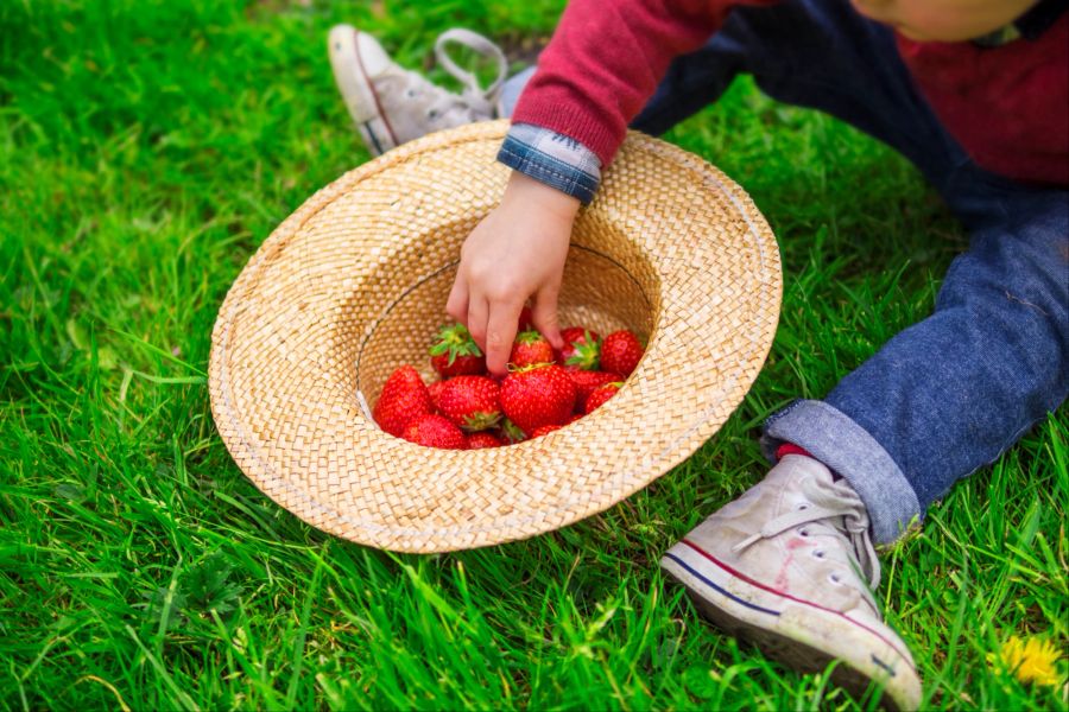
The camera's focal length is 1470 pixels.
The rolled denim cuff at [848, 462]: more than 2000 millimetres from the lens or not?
No.
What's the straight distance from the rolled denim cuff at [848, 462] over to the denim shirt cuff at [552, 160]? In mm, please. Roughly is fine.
236
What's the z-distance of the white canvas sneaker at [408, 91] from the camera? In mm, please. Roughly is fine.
1069
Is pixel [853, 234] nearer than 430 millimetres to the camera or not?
No.
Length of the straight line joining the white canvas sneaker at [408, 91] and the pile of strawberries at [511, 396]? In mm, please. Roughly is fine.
311
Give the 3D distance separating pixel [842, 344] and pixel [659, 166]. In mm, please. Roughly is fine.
159
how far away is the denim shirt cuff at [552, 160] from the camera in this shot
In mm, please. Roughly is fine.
838
